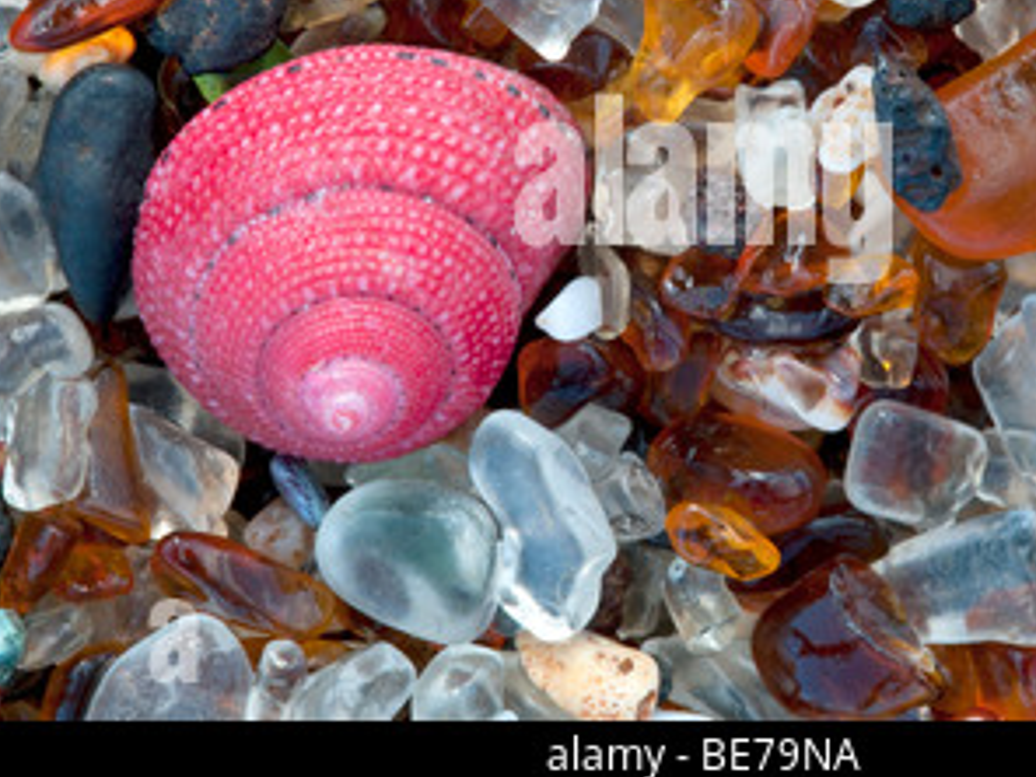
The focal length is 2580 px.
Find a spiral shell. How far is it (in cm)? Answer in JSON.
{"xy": [355, 246], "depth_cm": 10.7}
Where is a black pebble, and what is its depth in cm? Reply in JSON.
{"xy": [96, 180], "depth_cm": 11.1}
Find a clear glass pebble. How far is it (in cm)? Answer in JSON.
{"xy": [540, 523], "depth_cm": 10.9}
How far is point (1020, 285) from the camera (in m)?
0.116
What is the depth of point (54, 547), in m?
0.111
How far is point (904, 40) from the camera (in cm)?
11.4
